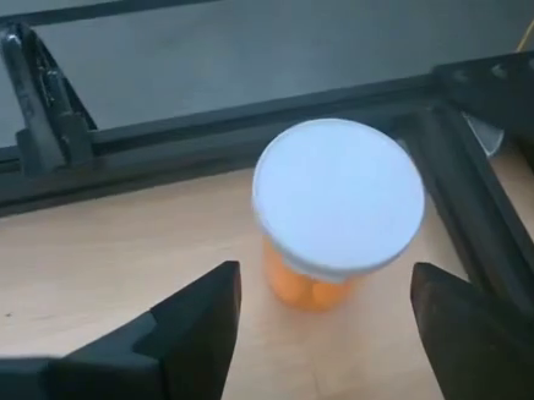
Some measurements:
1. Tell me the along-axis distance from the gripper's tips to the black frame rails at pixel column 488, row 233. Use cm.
4.7 cm
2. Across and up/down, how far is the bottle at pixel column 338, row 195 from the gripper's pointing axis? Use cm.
0.2 cm right and 2.5 cm up
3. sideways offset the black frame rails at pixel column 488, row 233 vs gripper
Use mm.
67 mm right
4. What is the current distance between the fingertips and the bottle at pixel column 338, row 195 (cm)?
2.5 cm
